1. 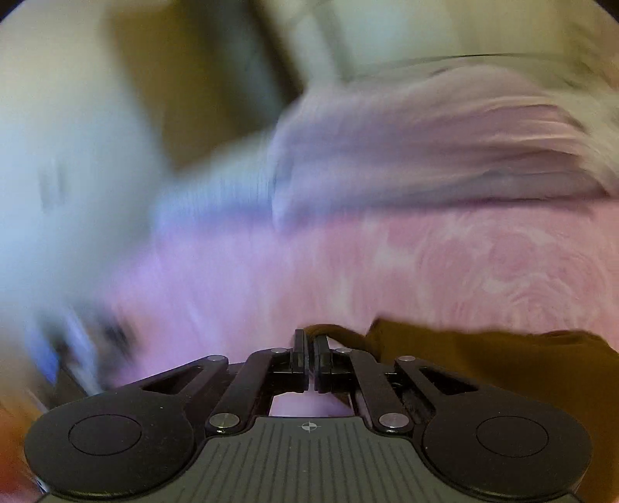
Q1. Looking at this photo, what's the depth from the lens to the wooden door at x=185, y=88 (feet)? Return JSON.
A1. {"result_ft": 6.9}

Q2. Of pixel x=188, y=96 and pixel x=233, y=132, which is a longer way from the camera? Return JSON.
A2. {"result": "pixel x=233, y=132"}

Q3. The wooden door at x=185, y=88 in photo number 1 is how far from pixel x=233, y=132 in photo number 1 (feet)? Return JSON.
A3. {"result_ft": 2.3}

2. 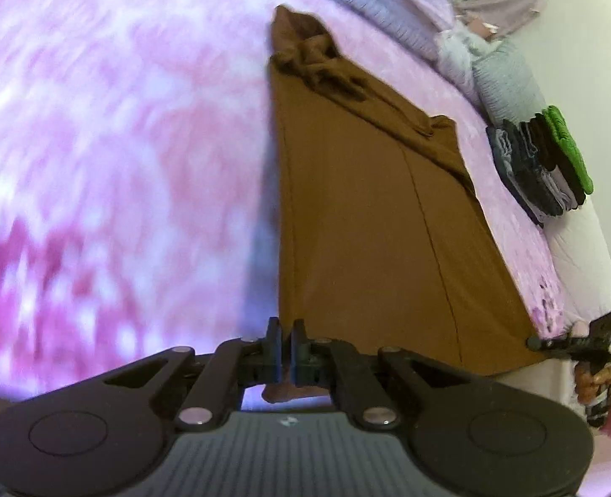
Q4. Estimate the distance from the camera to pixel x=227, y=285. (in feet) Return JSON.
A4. {"result_ft": 0.7}

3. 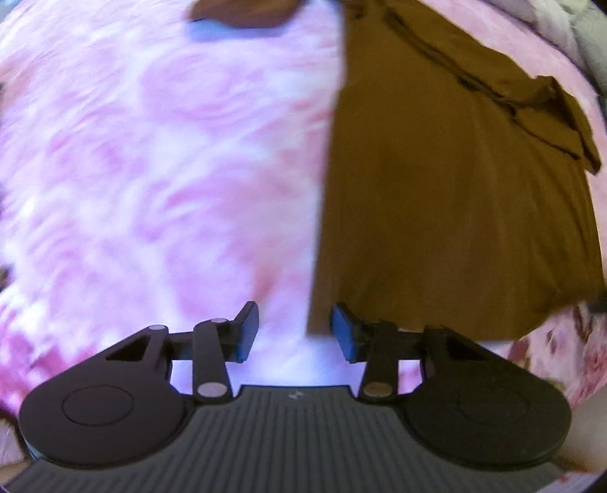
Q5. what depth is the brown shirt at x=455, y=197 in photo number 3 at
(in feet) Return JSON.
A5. {"result_ft": 0.6}

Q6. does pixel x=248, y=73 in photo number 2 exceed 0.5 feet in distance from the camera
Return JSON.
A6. {"result": true}

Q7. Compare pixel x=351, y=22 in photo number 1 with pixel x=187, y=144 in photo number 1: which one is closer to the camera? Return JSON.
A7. {"result": "pixel x=351, y=22 in photo number 1"}

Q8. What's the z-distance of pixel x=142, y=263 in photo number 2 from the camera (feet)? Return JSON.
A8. {"result_ft": 0.6}

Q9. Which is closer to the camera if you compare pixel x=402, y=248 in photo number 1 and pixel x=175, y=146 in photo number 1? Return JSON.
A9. {"result": "pixel x=402, y=248 in photo number 1"}

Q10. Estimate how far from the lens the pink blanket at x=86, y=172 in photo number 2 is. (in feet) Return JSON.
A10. {"result_ft": 0.6}

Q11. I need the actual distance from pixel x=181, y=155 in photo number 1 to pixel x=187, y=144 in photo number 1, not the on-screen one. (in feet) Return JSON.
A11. {"result_ft": 0.4}

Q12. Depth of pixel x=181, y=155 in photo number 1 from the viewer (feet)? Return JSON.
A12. {"result_ft": 6.8}

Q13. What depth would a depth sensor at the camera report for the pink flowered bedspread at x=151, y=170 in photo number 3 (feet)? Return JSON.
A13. {"result_ft": 0.6}

